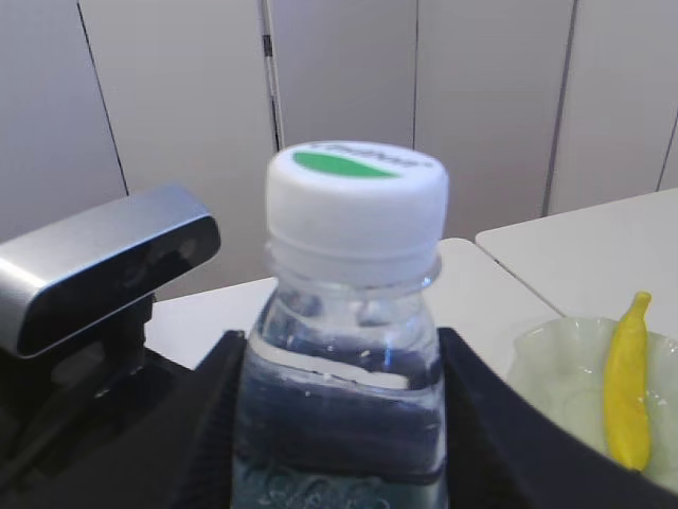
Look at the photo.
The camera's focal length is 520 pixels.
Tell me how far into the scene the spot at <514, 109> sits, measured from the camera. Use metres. 1.535 metres
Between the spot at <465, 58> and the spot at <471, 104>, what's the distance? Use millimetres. 133 millimetres
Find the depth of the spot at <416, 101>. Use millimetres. 1467 millimetres
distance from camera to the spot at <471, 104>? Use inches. 59.2 inches
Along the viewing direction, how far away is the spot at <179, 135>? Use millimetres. 1279 millimetres
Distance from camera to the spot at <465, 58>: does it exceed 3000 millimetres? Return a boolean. false
